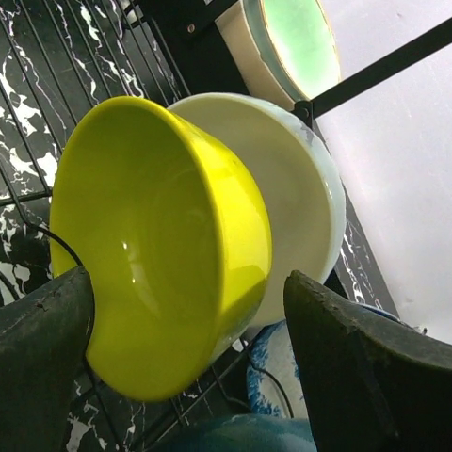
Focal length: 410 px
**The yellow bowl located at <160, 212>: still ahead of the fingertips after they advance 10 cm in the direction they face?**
No.

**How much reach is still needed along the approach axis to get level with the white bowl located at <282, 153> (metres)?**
0.051

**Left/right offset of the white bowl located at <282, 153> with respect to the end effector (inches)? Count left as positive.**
-1.6

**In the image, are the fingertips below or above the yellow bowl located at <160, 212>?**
Below.

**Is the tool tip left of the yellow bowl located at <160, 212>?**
No.

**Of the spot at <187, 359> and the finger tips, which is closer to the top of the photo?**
The finger tips.

